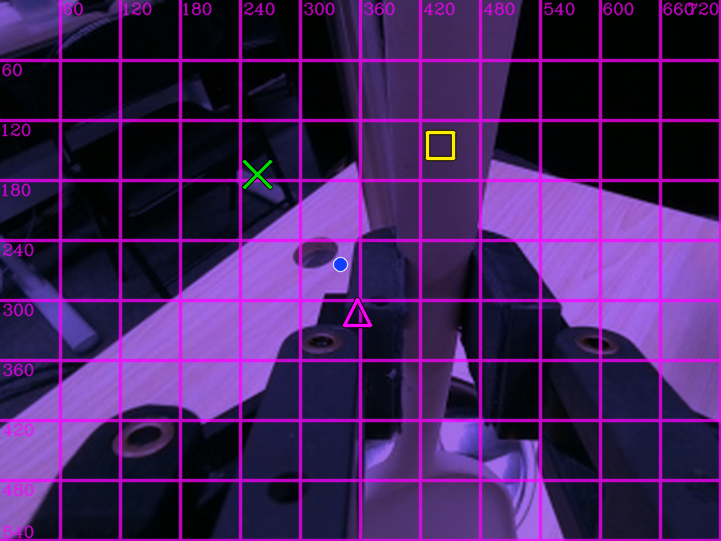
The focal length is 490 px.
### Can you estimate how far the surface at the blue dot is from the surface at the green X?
About 1.486 m, straight-line.

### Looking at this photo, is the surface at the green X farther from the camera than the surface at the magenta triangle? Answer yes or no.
Yes

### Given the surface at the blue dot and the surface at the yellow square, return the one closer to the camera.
The surface at the yellow square is the nearer one.

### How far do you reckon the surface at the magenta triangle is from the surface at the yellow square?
Close to 0.030 m.

